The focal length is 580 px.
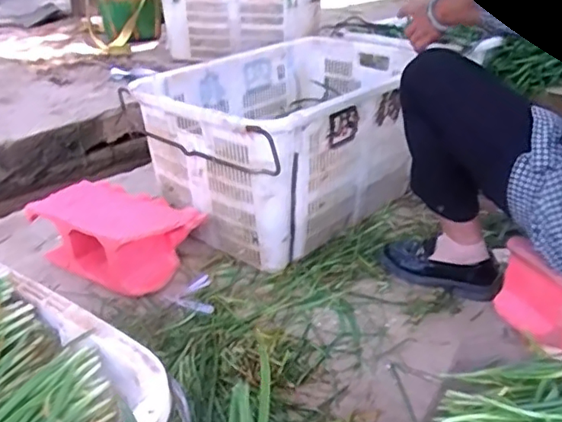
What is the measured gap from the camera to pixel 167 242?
1.25 metres

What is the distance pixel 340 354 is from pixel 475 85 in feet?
1.74

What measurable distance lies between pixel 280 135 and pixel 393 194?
469 millimetres

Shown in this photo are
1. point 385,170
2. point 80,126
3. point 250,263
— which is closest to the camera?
point 250,263

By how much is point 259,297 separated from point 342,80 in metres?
0.79

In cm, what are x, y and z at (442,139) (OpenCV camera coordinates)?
(29.8, -13.1, 106.5)

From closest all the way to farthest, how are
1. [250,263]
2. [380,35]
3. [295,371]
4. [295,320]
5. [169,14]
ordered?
[295,371] < [295,320] < [250,263] < [380,35] < [169,14]

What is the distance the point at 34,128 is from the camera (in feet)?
6.21

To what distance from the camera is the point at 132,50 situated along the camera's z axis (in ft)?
8.44

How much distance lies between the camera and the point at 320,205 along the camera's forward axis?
4.072 feet

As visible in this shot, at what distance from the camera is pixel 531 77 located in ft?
4.97

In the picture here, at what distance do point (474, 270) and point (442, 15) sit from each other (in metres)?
0.50

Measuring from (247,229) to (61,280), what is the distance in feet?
1.45

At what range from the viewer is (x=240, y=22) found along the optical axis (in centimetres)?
229.5

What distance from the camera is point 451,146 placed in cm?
106.7

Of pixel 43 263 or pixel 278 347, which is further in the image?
pixel 43 263

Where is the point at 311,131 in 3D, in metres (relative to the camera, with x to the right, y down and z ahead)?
(0.059, -0.155, 1.128)

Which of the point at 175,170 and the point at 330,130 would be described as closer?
the point at 330,130

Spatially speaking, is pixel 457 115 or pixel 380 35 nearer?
pixel 457 115

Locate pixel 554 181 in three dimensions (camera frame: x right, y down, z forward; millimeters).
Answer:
(403, -43, 856)

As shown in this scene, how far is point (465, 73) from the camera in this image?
3.279 ft

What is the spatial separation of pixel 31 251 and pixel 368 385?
89.2 cm

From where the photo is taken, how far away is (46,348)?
0.59 meters
